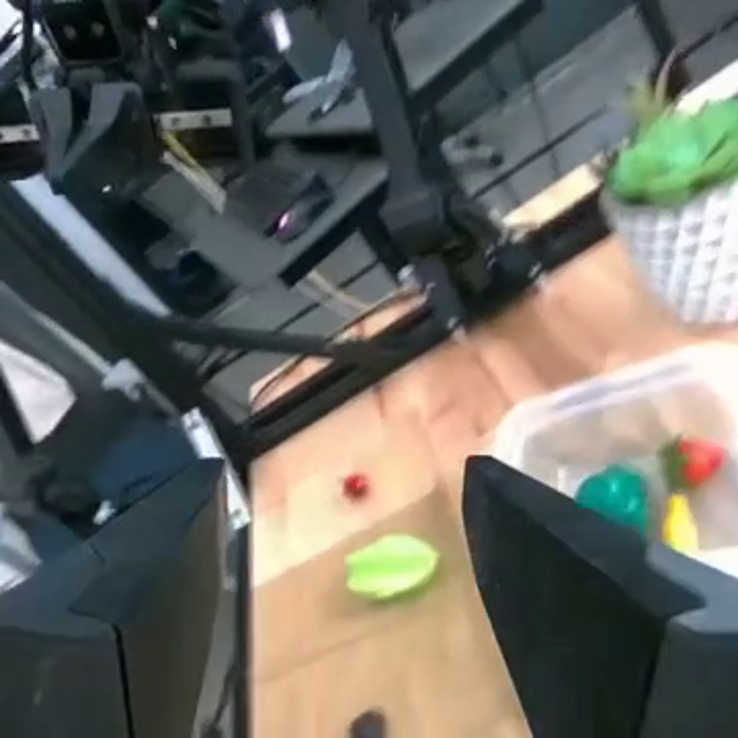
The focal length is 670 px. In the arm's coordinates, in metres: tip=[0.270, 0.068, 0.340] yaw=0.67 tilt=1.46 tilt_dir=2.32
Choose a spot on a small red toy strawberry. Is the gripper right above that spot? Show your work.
Small red toy strawberry: at (691, 454)
Where the gripper would land: below the image
Gap right in the image ≈ 0.090 m
Gap up in the image ≈ 0.277 m
Image right, in the arm's axes = (cos(yaw), sin(yaw)) = (cos(0.67), sin(0.67)) = (0.784, 0.621)
Image up, in the arm's axes = (-sin(yaw), cos(yaw)) = (-0.621, 0.784)
Move = gap right × image right + gap up × image up = 0.090 × (0.784, 0.621) + 0.277 × (-0.621, 0.784) = (-0.101, 0.273) m
New position = tip + move = (0.270, 0.068) + (-0.101, 0.273) = (0.169, 0.341) m
Distance to move = √((-0.101)² + 0.273²) = 0.291 m
Lined up (within 0.02 m)? 0.291 ≥ 0.02, so no
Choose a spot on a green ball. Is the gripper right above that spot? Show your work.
Green ball: at (613, 490)
Where the gripper would land: below the image
Gap right in the image ≈ 0.035 m
Gap up in the image ≈ 0.265 m
Image right, in the arm's axes = (cos(yaw), sin(yaw)) = (cos(0.67), sin(0.67)) = (0.784, 0.621)
Image up, in the arm's axes = (-sin(yaw), cos(yaw)) = (-0.621, 0.784)
Move = gap right × image right + gap up × image up = 0.035 × (0.784, 0.621) + 0.265 × (-0.621, 0.784) = (-0.137, 0.229) m
New position = tip + move = (0.270, 0.068) + (-0.137, 0.229) = (0.133, 0.297) m
Distance to move = √((-0.137)² + 0.229²) = 0.267 m
Lined up (within 0.02 m)? 0.267 ≥ 0.02, so no
